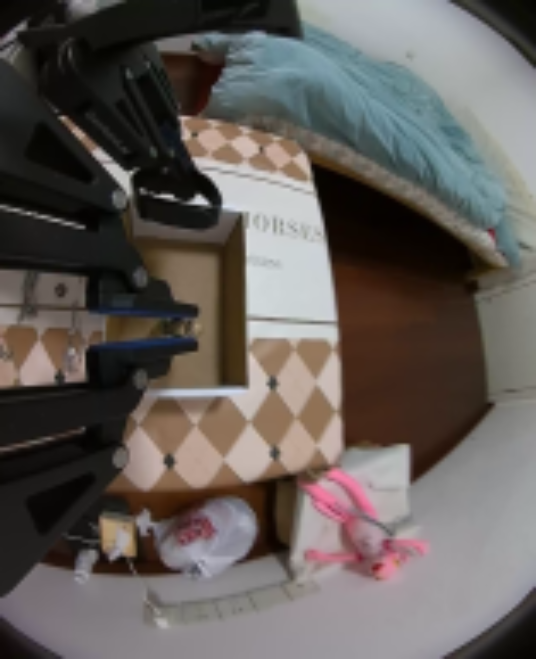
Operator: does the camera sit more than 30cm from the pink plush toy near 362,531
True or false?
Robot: True
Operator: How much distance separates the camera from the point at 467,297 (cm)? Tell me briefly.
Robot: It's about 149.8cm away.
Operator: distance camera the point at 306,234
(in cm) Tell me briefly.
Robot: It's roughly 35.9cm from the lens.
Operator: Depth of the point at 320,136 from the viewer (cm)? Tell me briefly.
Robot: It's 45.5cm away.
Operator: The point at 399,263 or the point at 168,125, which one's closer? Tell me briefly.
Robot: The point at 168,125, I think.
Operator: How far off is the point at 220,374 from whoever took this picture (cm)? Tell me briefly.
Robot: That's 27.0cm.
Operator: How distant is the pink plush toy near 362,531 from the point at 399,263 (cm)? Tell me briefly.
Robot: The distance is about 122.1cm.
